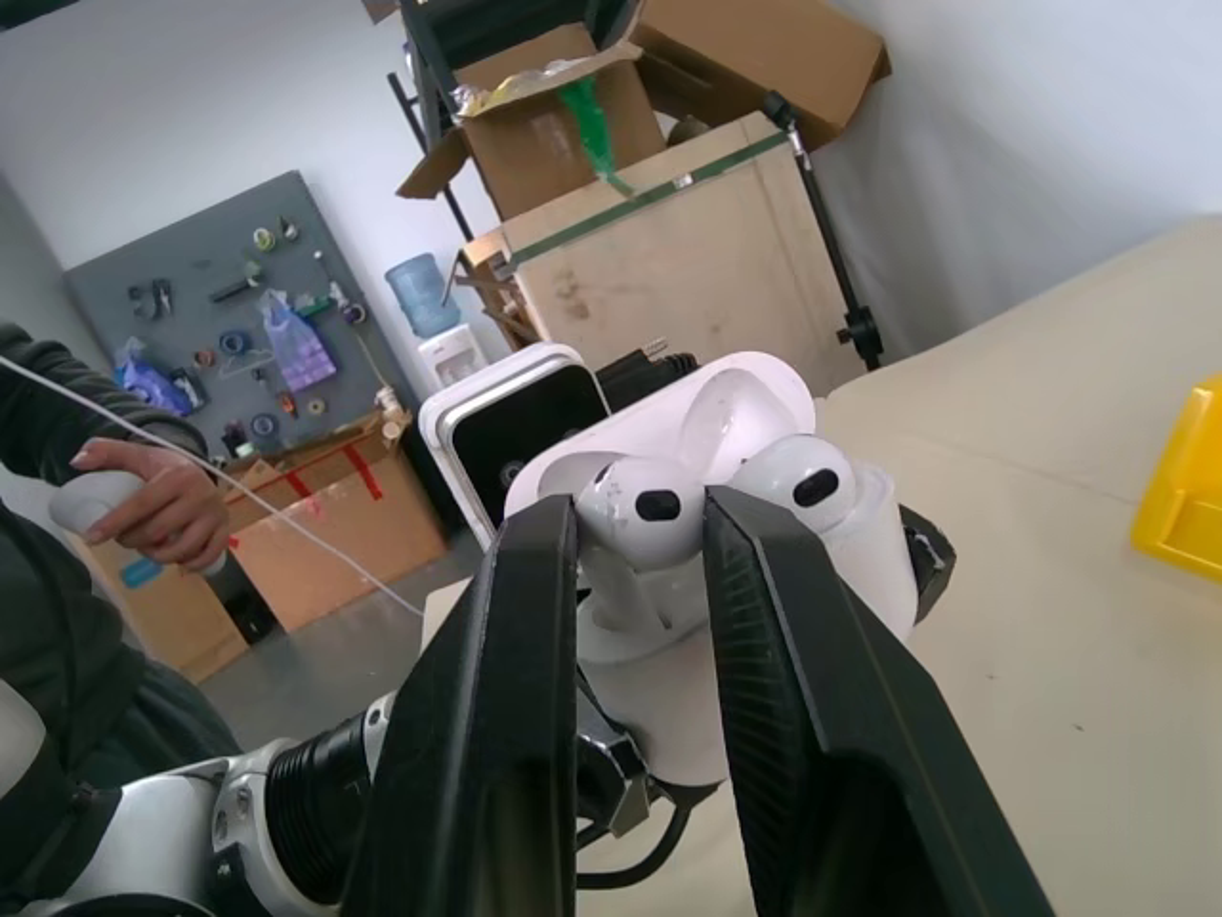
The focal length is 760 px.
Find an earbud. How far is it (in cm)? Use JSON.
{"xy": [804, 476], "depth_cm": 10.2}
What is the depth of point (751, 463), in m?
0.111
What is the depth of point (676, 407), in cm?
12.2
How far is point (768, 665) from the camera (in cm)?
6.7
